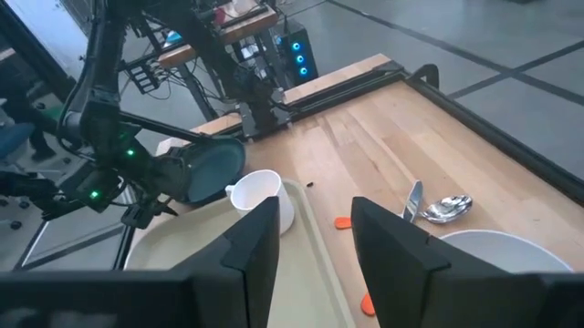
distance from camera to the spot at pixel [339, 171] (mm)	578
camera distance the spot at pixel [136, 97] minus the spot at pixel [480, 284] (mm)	2851
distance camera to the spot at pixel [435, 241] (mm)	70
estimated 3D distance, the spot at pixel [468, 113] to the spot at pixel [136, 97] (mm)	3043
